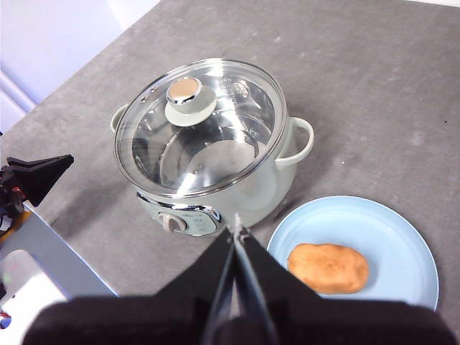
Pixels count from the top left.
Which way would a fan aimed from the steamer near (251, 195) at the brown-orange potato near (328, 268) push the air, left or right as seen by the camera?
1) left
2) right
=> 2)
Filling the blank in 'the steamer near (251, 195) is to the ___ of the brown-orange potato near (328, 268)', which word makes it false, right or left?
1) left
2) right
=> 2)
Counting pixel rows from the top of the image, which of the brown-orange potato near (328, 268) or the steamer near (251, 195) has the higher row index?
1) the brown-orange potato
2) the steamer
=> 1)
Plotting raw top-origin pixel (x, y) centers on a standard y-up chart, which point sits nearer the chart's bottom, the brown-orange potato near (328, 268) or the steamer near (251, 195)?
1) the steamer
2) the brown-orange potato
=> 1)
